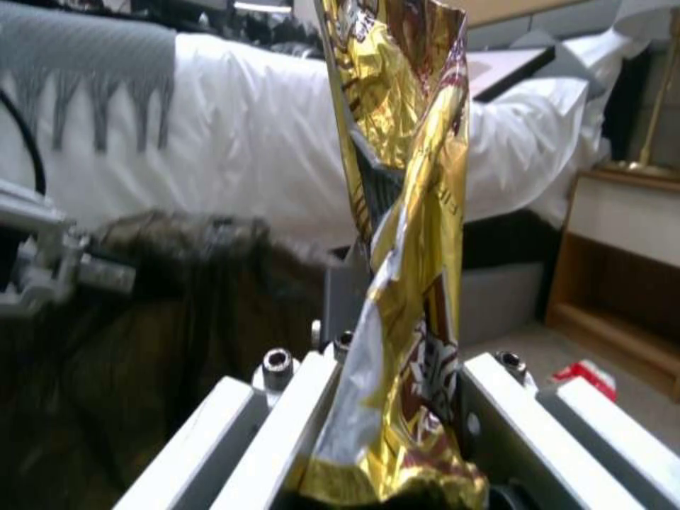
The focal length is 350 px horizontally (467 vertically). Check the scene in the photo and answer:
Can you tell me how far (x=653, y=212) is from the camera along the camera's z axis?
3.098 feet

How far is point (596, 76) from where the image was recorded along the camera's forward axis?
109.8 centimetres

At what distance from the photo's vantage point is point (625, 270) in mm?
1261

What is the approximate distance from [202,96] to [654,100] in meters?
1.46

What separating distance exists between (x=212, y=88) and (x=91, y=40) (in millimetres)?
172

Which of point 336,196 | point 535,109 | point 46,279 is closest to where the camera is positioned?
point 46,279

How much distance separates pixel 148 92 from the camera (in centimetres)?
53.6

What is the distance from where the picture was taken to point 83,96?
0.50 m

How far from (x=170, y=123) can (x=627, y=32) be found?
4.489 feet

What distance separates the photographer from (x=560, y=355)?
1062mm

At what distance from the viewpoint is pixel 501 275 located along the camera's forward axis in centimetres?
106.8

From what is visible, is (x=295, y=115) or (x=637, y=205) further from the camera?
(x=637, y=205)

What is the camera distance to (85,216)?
526 millimetres

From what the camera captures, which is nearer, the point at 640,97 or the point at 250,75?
the point at 250,75

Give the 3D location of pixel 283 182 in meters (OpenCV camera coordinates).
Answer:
(-0.106, -0.104, 0.654)

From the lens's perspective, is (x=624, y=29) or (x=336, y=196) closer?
(x=336, y=196)

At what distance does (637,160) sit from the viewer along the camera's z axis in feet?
3.66

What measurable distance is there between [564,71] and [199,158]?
111.1 centimetres

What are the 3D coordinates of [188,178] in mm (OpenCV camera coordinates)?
(-254, -97, 577)

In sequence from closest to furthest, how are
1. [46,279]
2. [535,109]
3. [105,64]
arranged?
[46,279]
[105,64]
[535,109]

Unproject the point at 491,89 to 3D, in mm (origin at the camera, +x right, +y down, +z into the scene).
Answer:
(440, -358, 983)

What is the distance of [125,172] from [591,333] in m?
1.34

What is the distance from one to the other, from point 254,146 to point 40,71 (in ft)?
1.00
